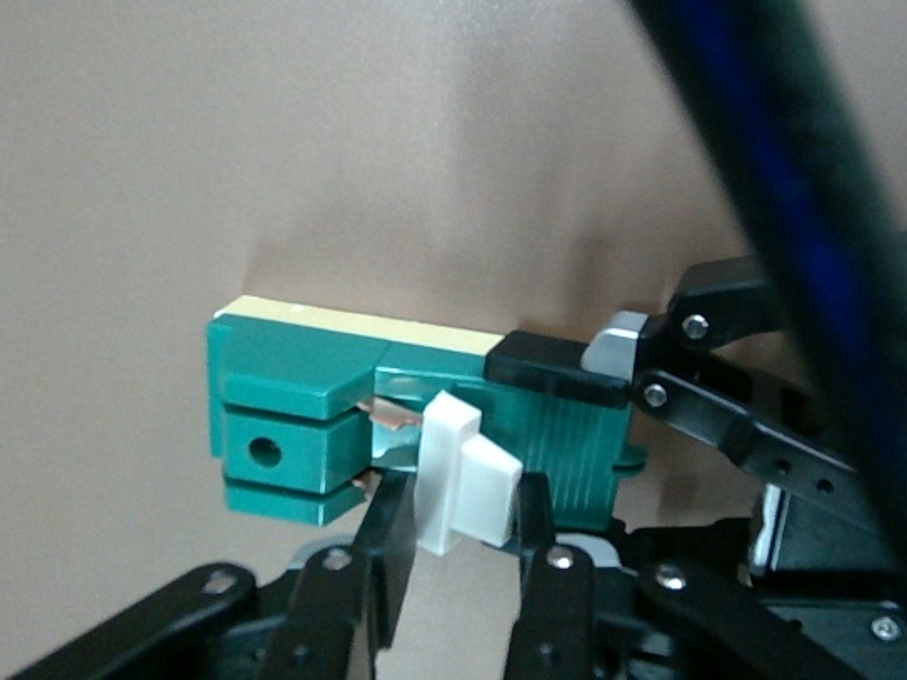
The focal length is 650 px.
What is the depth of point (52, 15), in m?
0.178
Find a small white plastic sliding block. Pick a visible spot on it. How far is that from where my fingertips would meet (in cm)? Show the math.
Where the fingertips would meet: pixel (463, 517), depth ≈ 16.4 cm
Small white plastic sliding block: pixel (466, 475), depth ≈ 15.4 cm
Ahead = object depth − fingertip depth = 15.4 − 16.4 = -1.0 cm
Right of the fingertips ≈ 0.1 cm
Down from the fingertips ≈ -1.4 cm
Distance = √(ahead² + right² + down²) = √((-1.0)² + 0.1² + (-1.4)²) = 1.7 cm
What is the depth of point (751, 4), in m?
0.117
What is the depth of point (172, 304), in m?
0.200
